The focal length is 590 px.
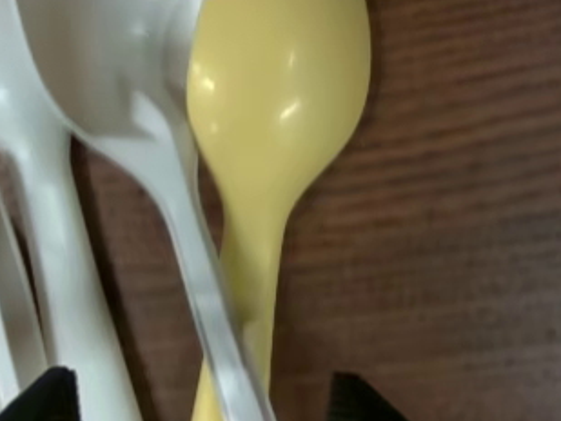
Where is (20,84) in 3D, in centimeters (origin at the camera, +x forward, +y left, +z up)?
(10.4, 4.9, 2.4)

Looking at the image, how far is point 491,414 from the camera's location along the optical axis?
0.441 feet

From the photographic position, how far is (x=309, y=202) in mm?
121

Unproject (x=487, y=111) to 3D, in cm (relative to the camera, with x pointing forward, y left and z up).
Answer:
(11.7, -3.9, 1.9)

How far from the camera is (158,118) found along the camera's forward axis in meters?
0.107

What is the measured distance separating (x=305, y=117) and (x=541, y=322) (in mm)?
67

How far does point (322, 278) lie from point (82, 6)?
2.81 inches

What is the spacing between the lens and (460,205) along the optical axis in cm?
12.2

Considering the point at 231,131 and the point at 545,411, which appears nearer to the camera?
the point at 231,131

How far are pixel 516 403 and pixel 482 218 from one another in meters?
0.042

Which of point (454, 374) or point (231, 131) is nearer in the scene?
point (231, 131)

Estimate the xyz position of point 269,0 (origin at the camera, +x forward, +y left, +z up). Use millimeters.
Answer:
(99, 2, 36)

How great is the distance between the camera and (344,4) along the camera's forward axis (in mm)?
103

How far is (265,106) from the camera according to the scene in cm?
10.3

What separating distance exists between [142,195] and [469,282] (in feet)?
0.227

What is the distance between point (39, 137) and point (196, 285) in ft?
0.139

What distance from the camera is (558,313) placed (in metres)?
0.128

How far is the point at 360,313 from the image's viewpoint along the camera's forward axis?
12.8 centimetres

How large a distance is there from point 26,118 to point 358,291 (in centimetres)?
7.5

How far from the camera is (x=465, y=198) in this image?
0.122 m

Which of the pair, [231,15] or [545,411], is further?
[545,411]
